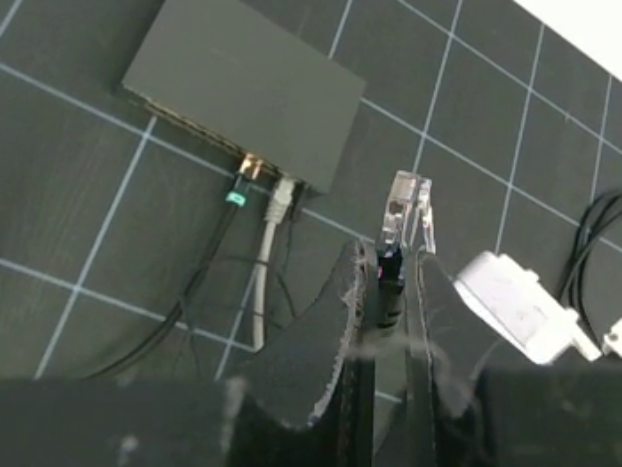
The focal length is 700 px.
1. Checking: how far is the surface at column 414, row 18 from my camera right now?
60.4 centimeters
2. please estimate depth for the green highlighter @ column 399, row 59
not visible
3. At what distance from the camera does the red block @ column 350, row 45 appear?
not in the image
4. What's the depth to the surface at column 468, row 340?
9.3 centimeters
